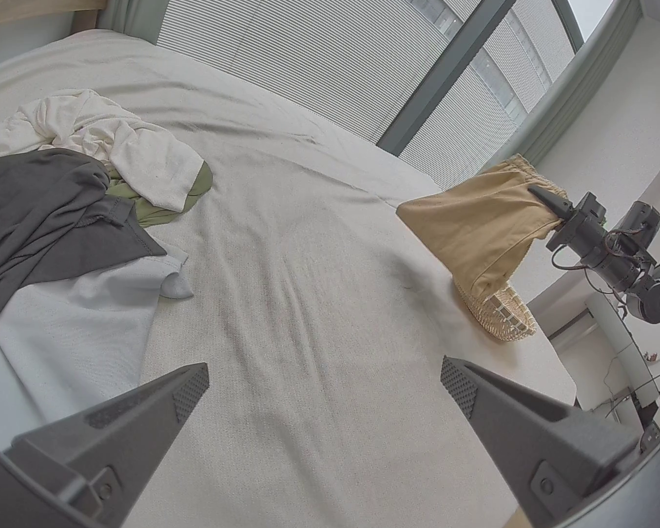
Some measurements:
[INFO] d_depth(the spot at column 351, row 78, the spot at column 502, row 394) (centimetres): 103.3
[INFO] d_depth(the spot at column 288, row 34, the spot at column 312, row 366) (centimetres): 58.8
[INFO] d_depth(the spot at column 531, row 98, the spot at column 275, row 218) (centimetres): 83.0
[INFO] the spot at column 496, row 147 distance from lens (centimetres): 150.7
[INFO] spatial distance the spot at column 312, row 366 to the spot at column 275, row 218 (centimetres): 23.3
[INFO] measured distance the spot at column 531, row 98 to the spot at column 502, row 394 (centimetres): 210.8
